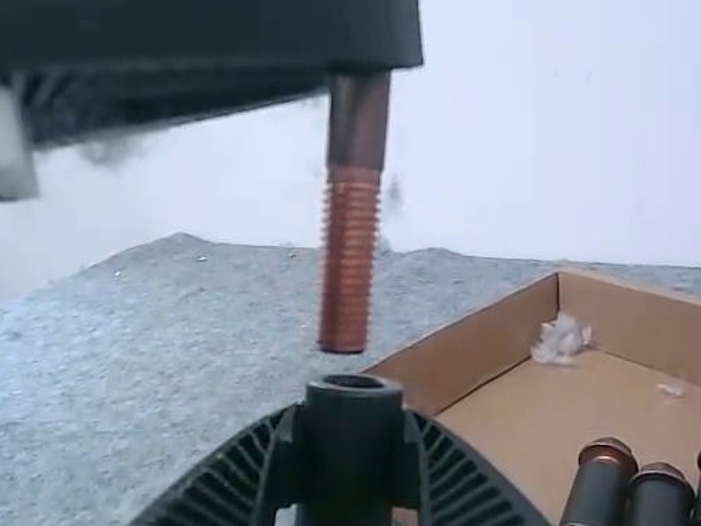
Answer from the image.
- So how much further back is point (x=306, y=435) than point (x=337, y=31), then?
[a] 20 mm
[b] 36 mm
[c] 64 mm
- [b]
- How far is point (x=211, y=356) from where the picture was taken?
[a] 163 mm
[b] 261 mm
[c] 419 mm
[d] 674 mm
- [c]
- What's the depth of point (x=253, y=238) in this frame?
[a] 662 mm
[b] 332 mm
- [a]
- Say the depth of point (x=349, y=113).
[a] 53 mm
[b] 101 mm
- [b]
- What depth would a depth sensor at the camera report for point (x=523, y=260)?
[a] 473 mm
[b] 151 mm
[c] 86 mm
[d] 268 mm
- [a]
